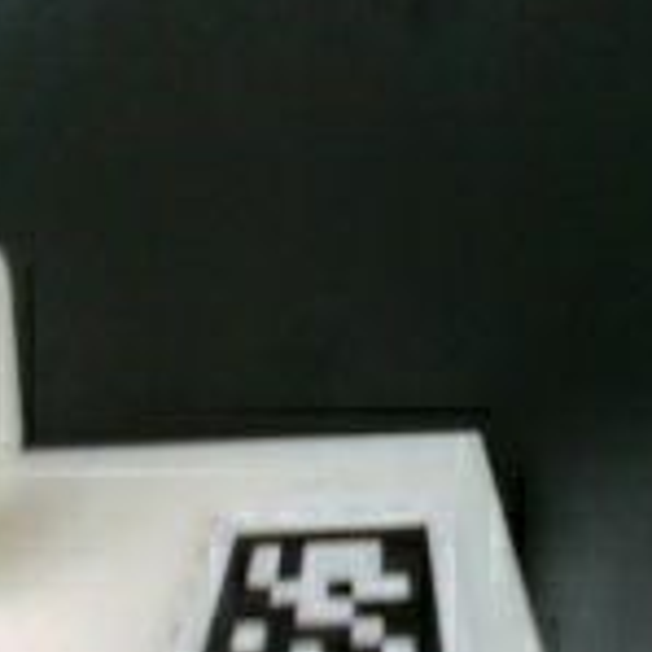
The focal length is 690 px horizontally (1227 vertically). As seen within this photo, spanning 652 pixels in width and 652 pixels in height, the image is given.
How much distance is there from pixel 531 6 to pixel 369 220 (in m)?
0.02

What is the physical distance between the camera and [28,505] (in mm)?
83

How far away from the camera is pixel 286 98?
0.09 meters

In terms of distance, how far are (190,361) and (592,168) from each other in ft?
0.17

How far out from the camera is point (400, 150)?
8.5 centimetres

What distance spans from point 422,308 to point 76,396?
4.5 cm

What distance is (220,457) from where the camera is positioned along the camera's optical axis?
0.09 metres

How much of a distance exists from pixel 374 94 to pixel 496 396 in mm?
27

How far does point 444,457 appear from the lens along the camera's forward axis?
0.276ft

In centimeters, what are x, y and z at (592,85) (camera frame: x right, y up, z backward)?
(3.2, 1.6, -8.1)

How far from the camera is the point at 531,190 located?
0.08 meters

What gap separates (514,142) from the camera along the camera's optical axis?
0.272 ft

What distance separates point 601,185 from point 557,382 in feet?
0.05

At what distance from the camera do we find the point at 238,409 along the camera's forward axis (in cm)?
9.1

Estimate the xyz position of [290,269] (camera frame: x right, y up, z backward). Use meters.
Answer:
(-0.004, 0.004, -0.088)

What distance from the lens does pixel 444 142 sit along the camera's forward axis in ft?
0.28

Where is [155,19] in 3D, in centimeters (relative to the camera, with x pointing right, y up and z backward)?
(-2.0, 2.1, -8.6)
